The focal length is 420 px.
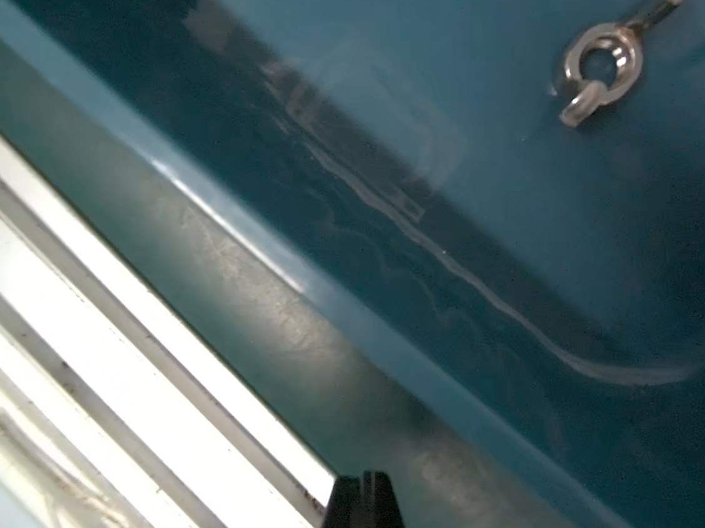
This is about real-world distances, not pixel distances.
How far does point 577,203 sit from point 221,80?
0.361 ft

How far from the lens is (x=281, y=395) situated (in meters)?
0.14

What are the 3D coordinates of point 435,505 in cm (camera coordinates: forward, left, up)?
(13.5, -2.6, -7.2)

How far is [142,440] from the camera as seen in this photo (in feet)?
0.46

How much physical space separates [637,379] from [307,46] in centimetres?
13.6

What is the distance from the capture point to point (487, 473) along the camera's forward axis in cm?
13.4

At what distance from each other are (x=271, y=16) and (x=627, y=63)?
10.2cm

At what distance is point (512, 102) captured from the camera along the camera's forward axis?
12.6 cm

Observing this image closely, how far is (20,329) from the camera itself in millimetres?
140

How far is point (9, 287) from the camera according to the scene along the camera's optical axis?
13.9 centimetres

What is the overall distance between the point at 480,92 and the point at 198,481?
0.15m

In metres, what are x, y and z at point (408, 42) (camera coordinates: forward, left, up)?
(0.127, -0.016, 0.061)

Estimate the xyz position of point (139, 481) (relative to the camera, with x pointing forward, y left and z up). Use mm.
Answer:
(140, 74, -70)

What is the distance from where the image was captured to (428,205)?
0.427 feet

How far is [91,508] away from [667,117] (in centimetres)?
21.7

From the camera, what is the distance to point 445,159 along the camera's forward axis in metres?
0.13

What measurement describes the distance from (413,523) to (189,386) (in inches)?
3.32

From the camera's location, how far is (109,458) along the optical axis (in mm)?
140
